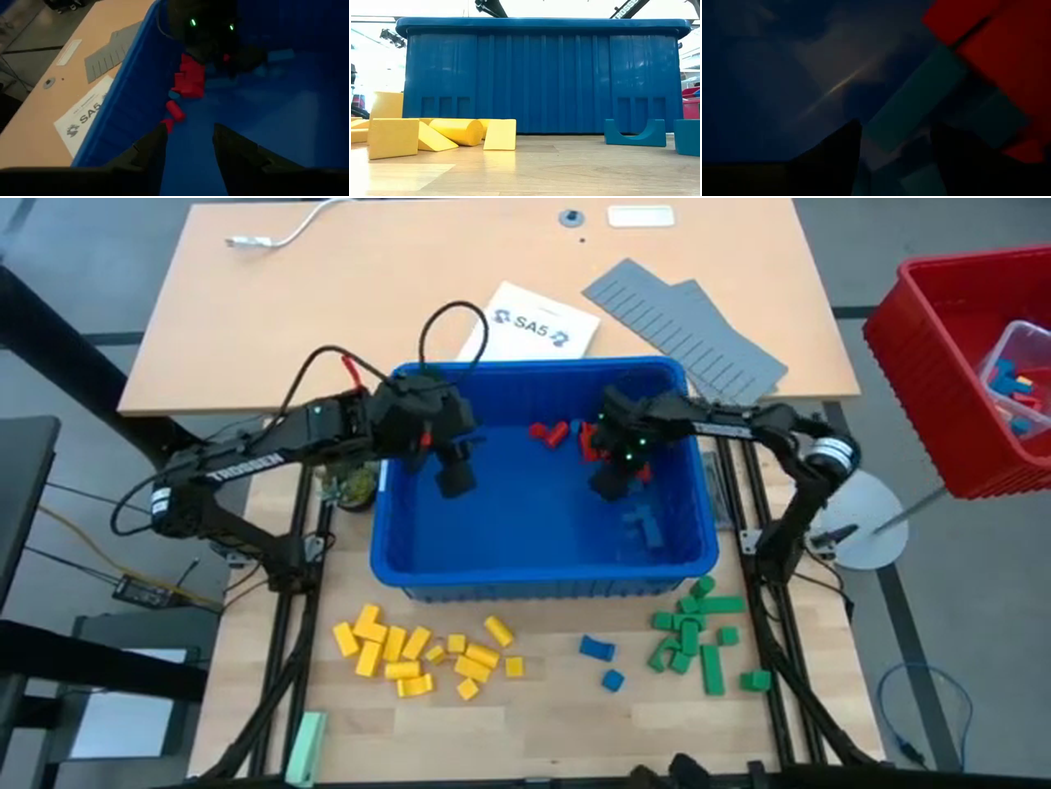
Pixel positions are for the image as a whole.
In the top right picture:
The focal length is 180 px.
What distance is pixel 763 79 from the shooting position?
163 mm

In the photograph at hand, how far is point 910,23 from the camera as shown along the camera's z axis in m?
0.139

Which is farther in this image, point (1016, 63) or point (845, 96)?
point (845, 96)

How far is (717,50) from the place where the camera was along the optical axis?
165 mm

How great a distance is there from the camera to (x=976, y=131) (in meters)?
0.111

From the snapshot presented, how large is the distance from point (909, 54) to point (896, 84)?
0.088 feet

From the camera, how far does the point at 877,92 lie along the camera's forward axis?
15.1 cm

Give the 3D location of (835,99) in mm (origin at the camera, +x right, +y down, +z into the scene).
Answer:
(-38, 1, 157)

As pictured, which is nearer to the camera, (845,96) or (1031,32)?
(1031,32)

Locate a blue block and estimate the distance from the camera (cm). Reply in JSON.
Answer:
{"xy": [912, 103], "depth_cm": 12.1}

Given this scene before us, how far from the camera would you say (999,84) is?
10.9cm

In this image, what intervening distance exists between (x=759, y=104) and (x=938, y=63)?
0.163 m

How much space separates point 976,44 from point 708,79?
9.14 inches

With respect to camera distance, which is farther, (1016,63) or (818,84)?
(818,84)

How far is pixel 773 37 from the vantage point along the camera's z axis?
15.6 cm

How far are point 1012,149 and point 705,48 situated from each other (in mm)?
265

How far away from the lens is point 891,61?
0.478 feet

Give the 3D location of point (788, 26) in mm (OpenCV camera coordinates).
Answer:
(-77, -63, 153)
